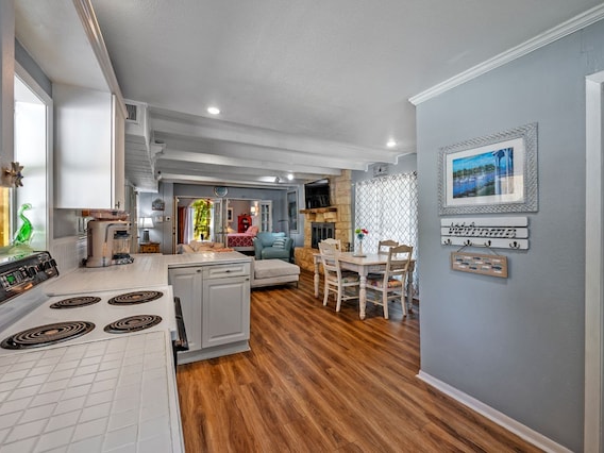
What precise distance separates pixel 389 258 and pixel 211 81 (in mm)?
2649

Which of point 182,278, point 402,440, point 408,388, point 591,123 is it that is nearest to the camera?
point 591,123

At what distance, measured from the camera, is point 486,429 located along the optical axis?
1.65 meters

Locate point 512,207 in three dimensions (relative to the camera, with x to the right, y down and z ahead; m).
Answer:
(1.25, -0.11, 1.63)

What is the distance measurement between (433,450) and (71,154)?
2688mm

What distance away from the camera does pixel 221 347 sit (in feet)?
8.50

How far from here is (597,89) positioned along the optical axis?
4.30 feet

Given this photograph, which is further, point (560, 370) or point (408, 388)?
point (408, 388)

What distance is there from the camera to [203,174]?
20.3 feet

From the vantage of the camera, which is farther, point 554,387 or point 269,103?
point 269,103

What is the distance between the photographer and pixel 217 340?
2.52m

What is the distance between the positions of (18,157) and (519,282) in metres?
2.92

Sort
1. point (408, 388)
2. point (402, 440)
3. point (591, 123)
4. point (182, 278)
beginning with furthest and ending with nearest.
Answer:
point (182, 278) → point (408, 388) → point (402, 440) → point (591, 123)

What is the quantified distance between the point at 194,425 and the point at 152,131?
9.04ft

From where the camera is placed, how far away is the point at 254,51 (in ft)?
5.41

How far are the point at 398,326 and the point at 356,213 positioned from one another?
2.82m

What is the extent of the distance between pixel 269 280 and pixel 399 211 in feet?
8.34

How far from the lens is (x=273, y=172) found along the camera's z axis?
635cm

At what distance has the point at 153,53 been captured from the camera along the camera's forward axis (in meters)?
1.67

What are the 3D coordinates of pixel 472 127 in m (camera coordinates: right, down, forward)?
(1.14, -0.66, 1.83)

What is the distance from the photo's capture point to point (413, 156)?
4.39m

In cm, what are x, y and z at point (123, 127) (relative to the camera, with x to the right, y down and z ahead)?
(-132, -74, 206)

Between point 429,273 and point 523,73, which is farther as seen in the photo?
point 429,273
